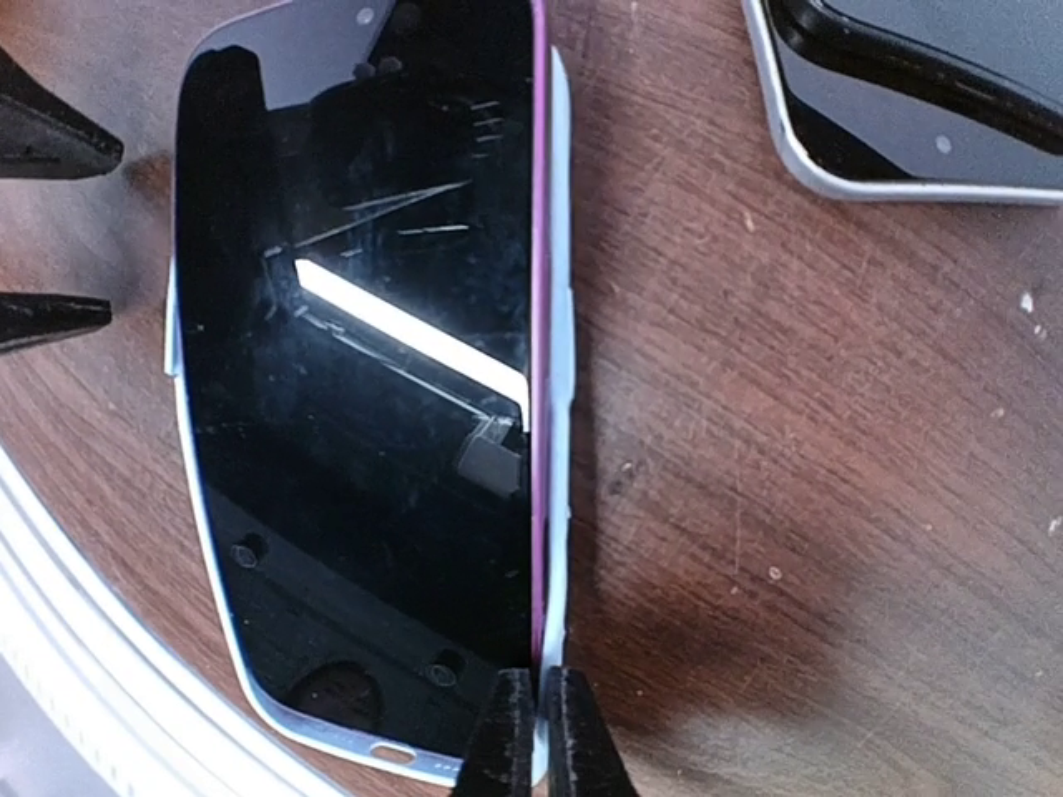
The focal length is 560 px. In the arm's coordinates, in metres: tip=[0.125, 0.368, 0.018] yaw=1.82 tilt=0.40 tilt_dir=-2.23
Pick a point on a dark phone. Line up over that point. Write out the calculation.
Dark phone: at (980, 58)
Spot straight below the gripper: (562, 666)
Error right in the image ~ 0.074 m
Error up in the image ~ 0.108 m
Image right, in the arm's axes = (cos(yaw), sin(yaw)) = (cos(1.82), sin(1.82)) = (-0.247, 0.969)
Image up, in the arm's axes = (-sin(yaw), cos(yaw)) = (-0.969, -0.247)
Move = error right * image right + error up * image up = 0.074 * (-0.247, 0.969) + 0.108 * (-0.969, -0.247) = (-0.123, 0.045) m
New position = tip + move = (0.125, 0.368) + (-0.123, 0.045) = (0.002, 0.413) m
Distance to move = sqrt((-0.123)**2 + 0.045**2) = 0.131 m
Already lined up (within 0.02 m)? 0.131 >= 0.02, so no
